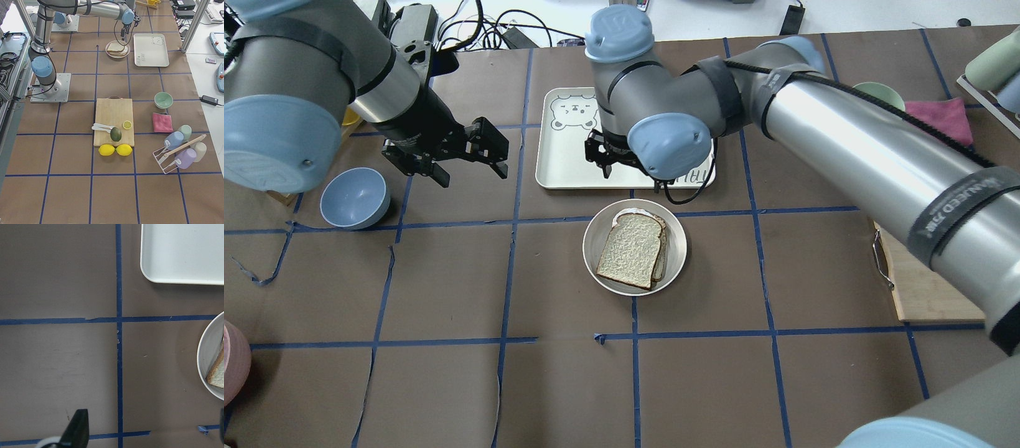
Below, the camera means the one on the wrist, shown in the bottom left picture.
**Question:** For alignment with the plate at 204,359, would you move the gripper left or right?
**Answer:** Right.

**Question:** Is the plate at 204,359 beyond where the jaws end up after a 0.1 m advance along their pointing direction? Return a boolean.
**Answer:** True

